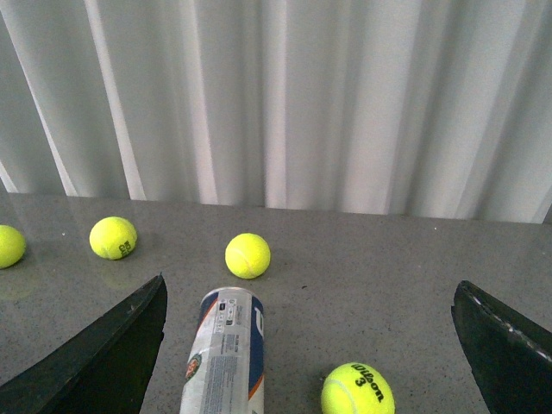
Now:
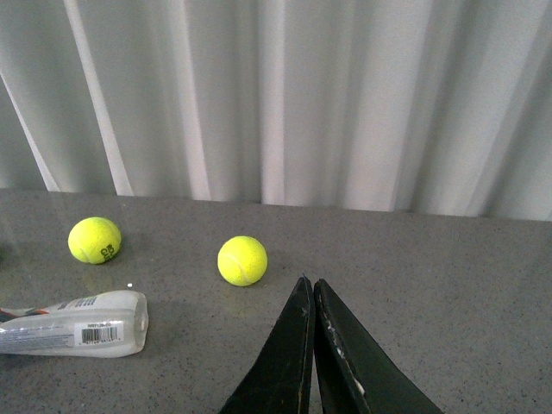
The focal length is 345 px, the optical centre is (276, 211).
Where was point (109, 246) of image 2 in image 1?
[127, 242]
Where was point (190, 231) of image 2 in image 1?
[199, 231]
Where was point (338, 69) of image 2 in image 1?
[335, 83]
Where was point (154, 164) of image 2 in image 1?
[166, 170]
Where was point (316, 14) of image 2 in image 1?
[315, 34]
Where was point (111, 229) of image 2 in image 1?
[128, 227]
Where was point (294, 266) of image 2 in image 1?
[295, 262]
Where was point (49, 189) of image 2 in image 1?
[68, 193]
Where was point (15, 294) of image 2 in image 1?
[42, 285]
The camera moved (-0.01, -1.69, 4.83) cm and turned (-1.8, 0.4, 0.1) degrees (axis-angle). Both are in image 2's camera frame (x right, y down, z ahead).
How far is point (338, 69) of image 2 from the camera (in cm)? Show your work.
Same point in image 1: (335, 83)
Lens distortion: small
Without the rotation = (335, 83) rotated by (1.8, -0.4, -0.1) degrees = (333, 71)
Disparity in x = 333 - 338 = -5 px, too small to triangulate
Depth: about 55.1 cm
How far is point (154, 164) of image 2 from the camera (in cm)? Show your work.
Same point in image 1: (166, 170)
Lens distortion: small
Without the rotation = (166, 170) rotated by (1.8, -0.4, -0.1) degrees = (163, 159)
Disparity in x = 163 - 154 = 9 px, too small to triangulate
Depth: about 66.5 cm
